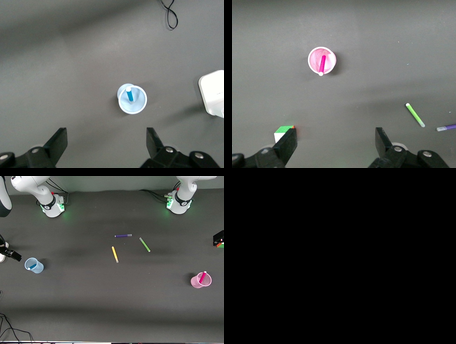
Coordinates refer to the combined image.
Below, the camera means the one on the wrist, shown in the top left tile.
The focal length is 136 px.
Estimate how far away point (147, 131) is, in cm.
14.1
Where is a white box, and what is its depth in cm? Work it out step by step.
Position in the image: (213, 92)
Edges: (211, 73), (211, 114)
Apparent span = 114 - 73 = 41 px
Actual span ≈ 16.6 cm
Distance from the camera = focal length × actual span / apparent span = 136 × 16.6 / 41 = 55.1 cm
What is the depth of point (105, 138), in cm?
53.2
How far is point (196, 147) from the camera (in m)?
0.569
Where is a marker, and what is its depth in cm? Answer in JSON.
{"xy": [129, 94], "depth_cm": 43.3}
